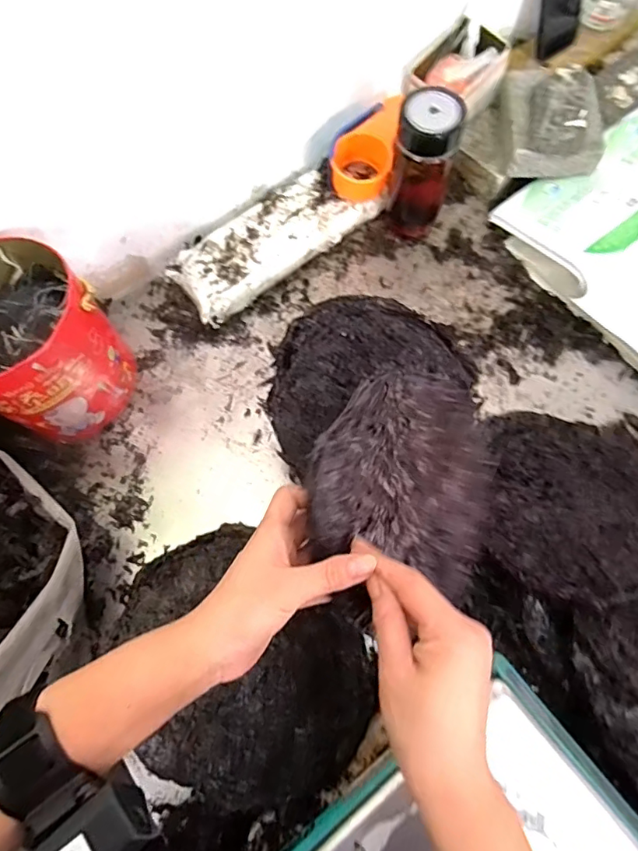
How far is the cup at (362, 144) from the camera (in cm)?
71.4
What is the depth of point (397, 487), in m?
0.401
